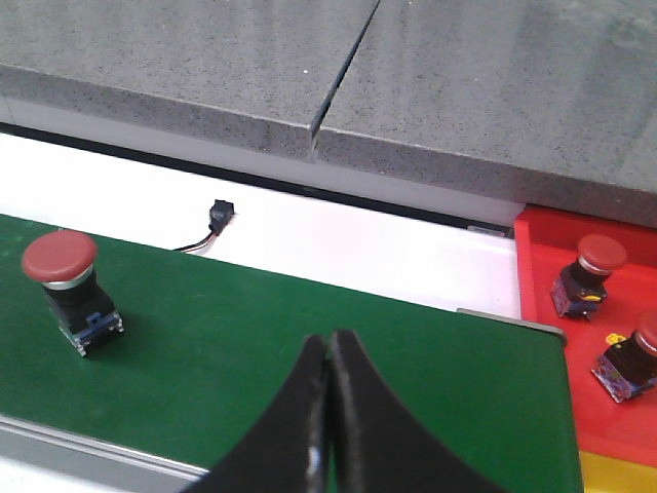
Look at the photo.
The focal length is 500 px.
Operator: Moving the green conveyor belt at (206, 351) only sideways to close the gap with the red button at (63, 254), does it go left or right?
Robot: left
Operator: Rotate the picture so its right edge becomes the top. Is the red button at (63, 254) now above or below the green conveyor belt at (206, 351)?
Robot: below
